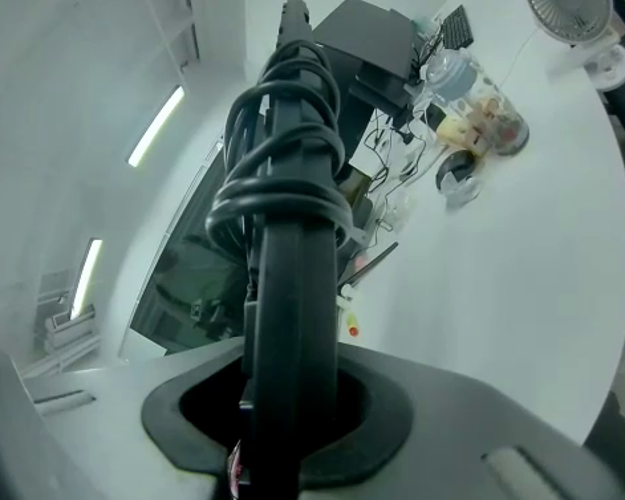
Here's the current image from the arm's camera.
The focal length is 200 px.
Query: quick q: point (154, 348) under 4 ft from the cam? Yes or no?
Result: no
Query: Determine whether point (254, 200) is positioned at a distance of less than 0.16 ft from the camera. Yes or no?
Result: no
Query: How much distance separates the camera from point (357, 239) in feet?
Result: 2.0 ft
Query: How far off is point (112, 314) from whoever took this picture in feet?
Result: 7.5 ft
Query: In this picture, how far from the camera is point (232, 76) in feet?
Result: 8.7 ft
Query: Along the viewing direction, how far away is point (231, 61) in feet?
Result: 7.9 ft
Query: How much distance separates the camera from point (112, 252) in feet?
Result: 7.5 ft
